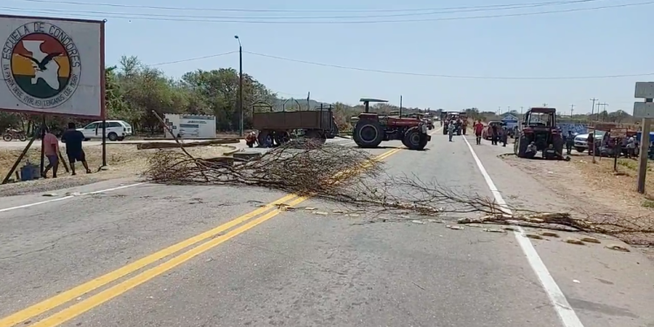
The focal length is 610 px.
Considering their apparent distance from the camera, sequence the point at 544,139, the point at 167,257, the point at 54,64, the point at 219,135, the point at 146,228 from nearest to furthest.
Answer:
1. the point at 167,257
2. the point at 146,228
3. the point at 54,64
4. the point at 544,139
5. the point at 219,135

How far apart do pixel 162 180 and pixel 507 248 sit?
960cm

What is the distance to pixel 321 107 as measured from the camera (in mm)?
37344

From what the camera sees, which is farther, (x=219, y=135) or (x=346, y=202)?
(x=219, y=135)

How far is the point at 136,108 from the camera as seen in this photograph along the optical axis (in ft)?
211

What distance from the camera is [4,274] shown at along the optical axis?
21.1 ft

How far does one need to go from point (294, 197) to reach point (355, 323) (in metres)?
7.59

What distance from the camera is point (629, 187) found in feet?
60.8

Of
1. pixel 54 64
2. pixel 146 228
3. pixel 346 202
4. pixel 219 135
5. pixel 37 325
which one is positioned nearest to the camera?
pixel 37 325

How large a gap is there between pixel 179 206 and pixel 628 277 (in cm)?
746

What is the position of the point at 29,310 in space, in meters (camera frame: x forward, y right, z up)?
(5.23, -2.55, -1.26)

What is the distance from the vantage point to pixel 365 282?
6.46m

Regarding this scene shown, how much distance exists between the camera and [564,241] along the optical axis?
9148 mm

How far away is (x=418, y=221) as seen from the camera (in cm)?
1041

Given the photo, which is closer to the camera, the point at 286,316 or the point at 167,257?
the point at 286,316

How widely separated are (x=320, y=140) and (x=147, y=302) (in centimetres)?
1123

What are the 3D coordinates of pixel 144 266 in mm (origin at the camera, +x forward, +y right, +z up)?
(6781, -2025, -1141)

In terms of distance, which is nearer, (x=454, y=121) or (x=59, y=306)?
(x=59, y=306)

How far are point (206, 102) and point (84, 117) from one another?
163ft

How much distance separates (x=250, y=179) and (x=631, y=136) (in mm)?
29436

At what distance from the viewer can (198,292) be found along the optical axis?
5871 millimetres

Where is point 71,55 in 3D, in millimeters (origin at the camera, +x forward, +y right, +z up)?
(21453, -8945, 3792)

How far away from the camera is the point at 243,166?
50.1ft
